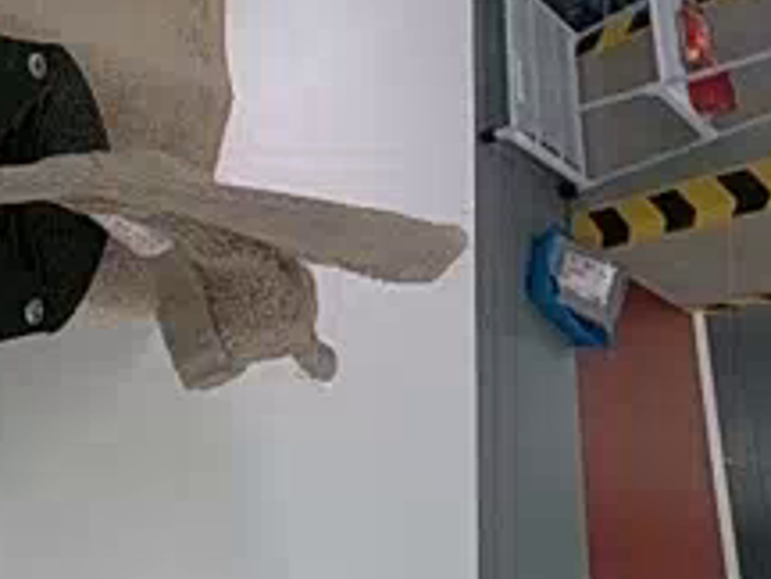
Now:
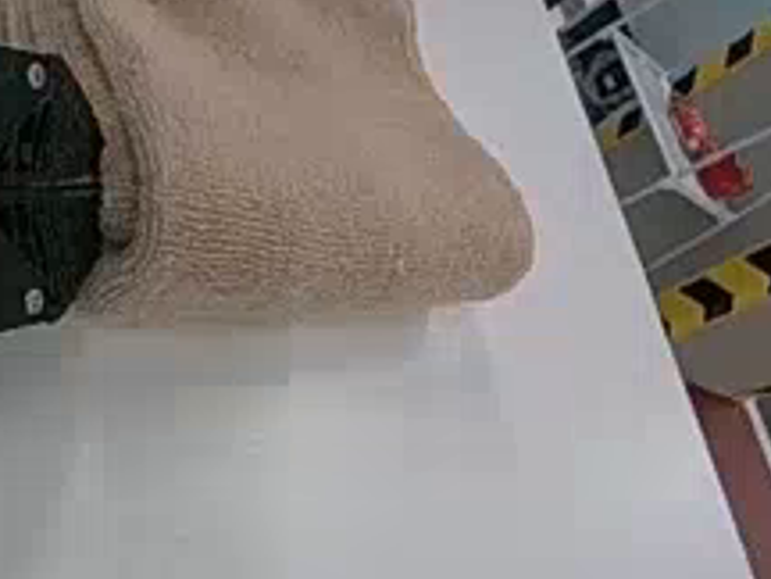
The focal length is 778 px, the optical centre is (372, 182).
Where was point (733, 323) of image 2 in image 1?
[691, 239]
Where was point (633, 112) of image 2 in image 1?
[644, 10]
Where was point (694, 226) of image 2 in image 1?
[673, 137]
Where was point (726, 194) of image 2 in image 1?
[713, 111]
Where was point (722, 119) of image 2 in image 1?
[732, 33]
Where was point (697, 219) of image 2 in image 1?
[678, 130]
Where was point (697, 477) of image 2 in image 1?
[443, 385]
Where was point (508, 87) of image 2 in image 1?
out of view
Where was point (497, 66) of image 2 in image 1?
out of view
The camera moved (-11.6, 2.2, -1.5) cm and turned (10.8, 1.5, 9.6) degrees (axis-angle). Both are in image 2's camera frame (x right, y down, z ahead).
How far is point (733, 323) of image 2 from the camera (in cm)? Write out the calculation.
Match in image 1: (691, 239)
Lens distortion: small
With the camera's turn undone = (691, 239) rotated by (-10.8, -1.5, -9.6) degrees = (693, 334)
Parallax in x = 693 - 733 = -40 px
Pixels from centre = 693 - 372 = 321 px
Depth = (focal length × move right - pixels from centre × move ahead) / parallax = (778 × (-11.6) - 321 × (-1.5)) / (-40) = (-9024.8 - (-481.5)) / (-40) = -8543.3 / (-40) = 213.6 cm
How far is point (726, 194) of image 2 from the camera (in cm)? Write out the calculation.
Match in image 1: (713, 111)
Lens distortion: small
With the camera's turn undone = (713, 111) rotated by (-10.8, -1.5, -9.6) degrees = (683, 204)
Parallax in x = 683 - 726 = -43 px
Pixels from centre = 683 - 372 = 311 px
Depth = (focal length × move right - pixels from centre × move ahead) / parallax = (778 × (-11.6) - 311 × (-1.5)) / (-43) = (-9024.8 - (-466.5)) / (-43) = -8558.3 / (-43) = 199.0 cm
